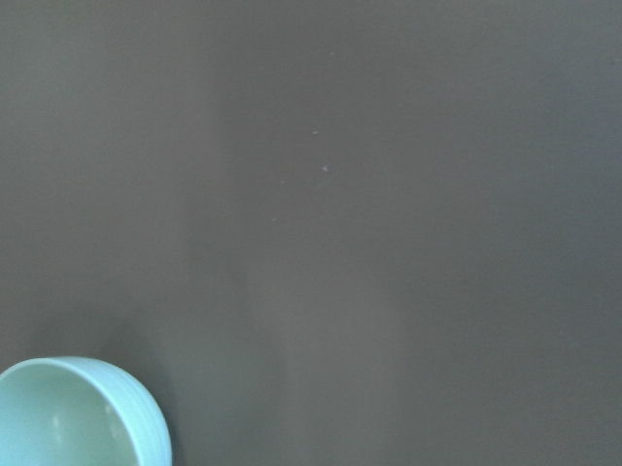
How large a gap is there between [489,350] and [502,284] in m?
0.035

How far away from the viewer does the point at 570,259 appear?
0.728ft

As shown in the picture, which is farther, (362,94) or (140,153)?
(140,153)

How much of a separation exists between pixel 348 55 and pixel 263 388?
20.4 cm

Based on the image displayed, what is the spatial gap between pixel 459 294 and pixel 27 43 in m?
0.352

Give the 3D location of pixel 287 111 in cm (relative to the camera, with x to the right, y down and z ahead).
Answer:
(-1.5, -7.2, 26.8)

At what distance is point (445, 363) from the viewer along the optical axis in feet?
0.793

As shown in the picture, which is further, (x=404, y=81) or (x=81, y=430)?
(x=81, y=430)

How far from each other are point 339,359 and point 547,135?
6.43 inches

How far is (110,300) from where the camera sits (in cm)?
31.3

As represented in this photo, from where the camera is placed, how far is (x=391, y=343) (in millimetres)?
251

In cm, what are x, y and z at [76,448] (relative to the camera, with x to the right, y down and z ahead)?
(-16.2, 14.8, 30.6)

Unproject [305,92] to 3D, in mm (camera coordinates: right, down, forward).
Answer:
(-4, -82, 264)

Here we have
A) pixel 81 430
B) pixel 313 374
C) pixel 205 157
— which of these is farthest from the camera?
pixel 81 430

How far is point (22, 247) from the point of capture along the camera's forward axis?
339 mm

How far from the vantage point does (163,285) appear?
0.299 metres

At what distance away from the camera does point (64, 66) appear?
12.70 inches

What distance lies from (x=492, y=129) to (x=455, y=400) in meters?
0.144

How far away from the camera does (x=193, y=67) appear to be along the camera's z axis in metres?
0.288

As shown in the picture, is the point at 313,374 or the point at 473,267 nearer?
the point at 473,267

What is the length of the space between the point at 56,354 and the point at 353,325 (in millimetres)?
227

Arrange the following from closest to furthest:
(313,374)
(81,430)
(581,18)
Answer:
(581,18), (313,374), (81,430)

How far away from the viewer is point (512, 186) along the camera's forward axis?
0.753ft
